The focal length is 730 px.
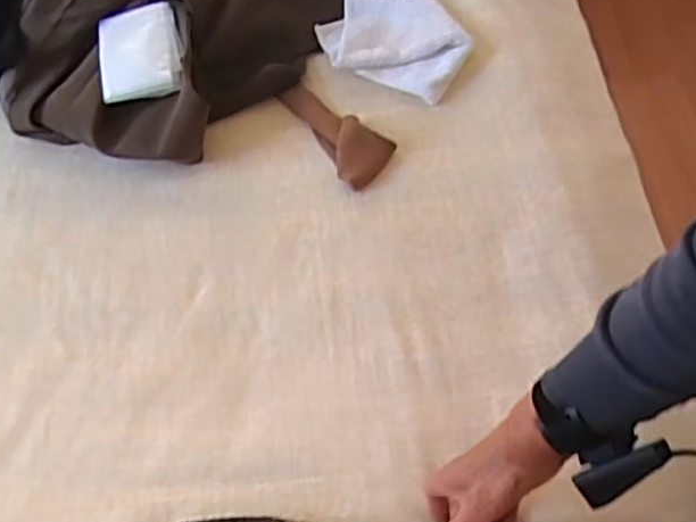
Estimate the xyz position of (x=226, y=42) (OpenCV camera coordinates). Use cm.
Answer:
(-14.8, -26.8, 88.9)

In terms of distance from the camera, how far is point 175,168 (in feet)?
2.846

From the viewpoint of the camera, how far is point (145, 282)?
2.604ft

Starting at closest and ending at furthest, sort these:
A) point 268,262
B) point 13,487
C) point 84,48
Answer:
point 13,487 < point 268,262 < point 84,48

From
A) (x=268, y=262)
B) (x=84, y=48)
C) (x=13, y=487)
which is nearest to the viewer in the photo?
(x=13, y=487)

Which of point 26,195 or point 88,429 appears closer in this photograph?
point 88,429

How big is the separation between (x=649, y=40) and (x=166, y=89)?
1241 millimetres

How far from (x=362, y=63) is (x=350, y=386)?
0.428 m

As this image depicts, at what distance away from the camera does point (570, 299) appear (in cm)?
74.2

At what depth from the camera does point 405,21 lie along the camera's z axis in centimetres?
92.9

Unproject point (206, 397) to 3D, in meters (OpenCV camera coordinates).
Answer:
(-0.143, 0.138, 0.740)

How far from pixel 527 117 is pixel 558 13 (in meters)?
0.212

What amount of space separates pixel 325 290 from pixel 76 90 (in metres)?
0.380

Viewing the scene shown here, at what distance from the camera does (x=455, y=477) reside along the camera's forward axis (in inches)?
23.47

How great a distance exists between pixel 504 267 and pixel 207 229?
12.93 inches

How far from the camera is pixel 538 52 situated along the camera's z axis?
0.931m

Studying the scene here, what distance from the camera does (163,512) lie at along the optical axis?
67.5cm

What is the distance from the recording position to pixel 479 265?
77.4 centimetres

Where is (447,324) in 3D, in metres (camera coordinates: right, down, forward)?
(0.103, 0.065, 0.747)

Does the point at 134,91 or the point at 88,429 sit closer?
the point at 88,429

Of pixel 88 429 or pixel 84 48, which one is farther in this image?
pixel 84 48

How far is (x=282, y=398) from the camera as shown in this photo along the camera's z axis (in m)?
0.726

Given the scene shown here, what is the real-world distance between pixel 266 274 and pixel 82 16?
0.382m
